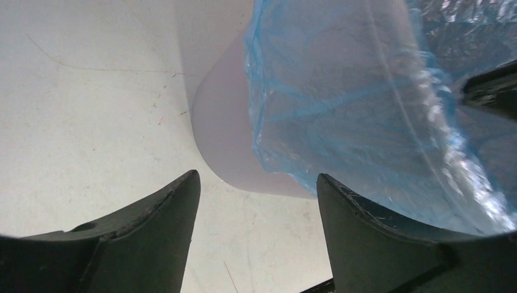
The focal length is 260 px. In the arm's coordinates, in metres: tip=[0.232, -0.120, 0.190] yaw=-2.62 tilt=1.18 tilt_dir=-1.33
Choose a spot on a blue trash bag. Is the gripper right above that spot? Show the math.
Blue trash bag: pixel (361, 65)
Going straight down, the gripper lands at: (170, 191)
Gap right in the image ≈ 0.005 m
Gap up in the image ≈ 0.040 m
Image right, in the arm's axes = (cos(yaw), sin(yaw)) = (cos(-2.62), sin(-2.62)) = (-0.867, -0.498)
Image up, in the arm's axes = (-sin(yaw), cos(yaw)) = (0.498, -0.867)
Move = gap right · image right + gap up · image up = 0.005 · (-0.867, -0.498) + 0.040 · (0.498, -0.867) = (0.016, -0.037) m
Target = tip + move = (0.232, -0.120) + (0.016, -0.037) = (0.248, -0.157) m
Length of the move = √(0.016² + (-0.037)²) = 0.040 m
Lined up (within 0.02 m)? 0.040 ≥ 0.02, so no
